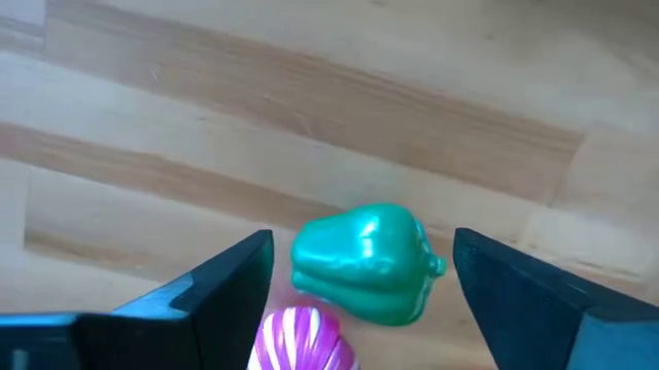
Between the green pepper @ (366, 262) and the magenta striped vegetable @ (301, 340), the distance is 2.0 inches.
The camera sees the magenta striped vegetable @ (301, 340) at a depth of 5.2 inches.
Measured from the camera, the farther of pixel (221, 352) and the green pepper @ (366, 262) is the green pepper @ (366, 262).
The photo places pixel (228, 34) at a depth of 5.0 inches.
